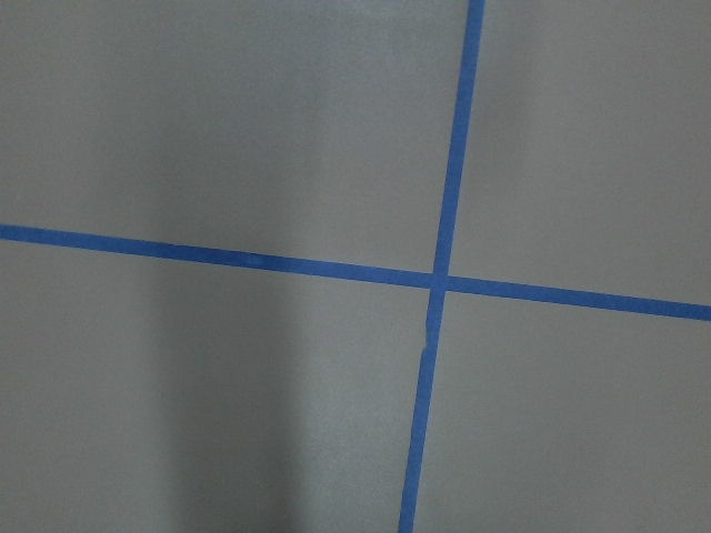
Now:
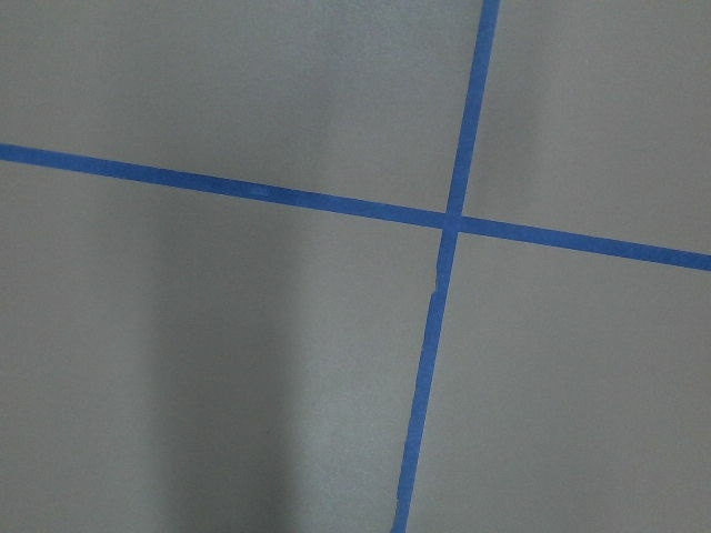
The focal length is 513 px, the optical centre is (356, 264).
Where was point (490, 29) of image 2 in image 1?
[468, 97]
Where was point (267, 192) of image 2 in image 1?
[260, 260]
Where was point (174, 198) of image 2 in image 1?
[173, 269]
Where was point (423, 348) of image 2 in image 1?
[416, 401]
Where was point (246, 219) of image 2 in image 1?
[241, 286]
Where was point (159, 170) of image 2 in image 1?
[157, 244]
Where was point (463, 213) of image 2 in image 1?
[449, 273]
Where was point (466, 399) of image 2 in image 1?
[459, 448]
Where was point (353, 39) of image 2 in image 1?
[337, 112]
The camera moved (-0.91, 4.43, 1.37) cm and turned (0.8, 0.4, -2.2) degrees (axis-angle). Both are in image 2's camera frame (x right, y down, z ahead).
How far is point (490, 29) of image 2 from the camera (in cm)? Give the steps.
Match in image 1: (468, 97)
Lens distortion: small
Corrected for the turn = (468, 97) rotated by (-0.8, -0.4, 2.2) degrees = (470, 109)
Shift in y = 109 - 29 = 80 px
Pixels from centre = 109 - 264 = -155 px
Depth = (focal length * move down - pixels from centre * move ahead) / shift = (513 * 4.43 - (-155) * 1.37) / 80 = (2272.59 - (-212.35)) / 80 = 2484.94 / 80 = 31.1 cm
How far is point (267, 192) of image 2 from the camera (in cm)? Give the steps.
Match in image 1: (260, 260)
Lens distortion: small
Corrected for the turn = (260, 260) rotated by (-0.8, -0.4, 2.2) degrees = (256, 263)
Shift in y = 263 - 192 = 71 px
Pixels from centre = 263 - 264 = -1 px
Depth = (focal length * move down - pixels from centre * move ahead) / shift = (513 * 4.43 - (-1) * 1.37) / 71 = (2272.59 - (-1.37)) / 71 = 2273.96 / 71 = 32.0 cm
